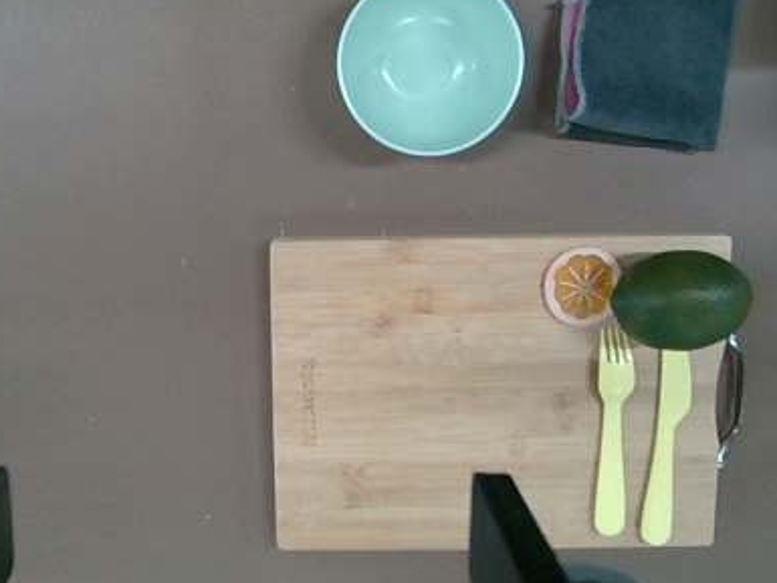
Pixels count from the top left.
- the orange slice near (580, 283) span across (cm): 4.7
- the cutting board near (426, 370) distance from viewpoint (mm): 571
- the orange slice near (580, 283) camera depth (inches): 21.8
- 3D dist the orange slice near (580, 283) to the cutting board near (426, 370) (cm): 12.6
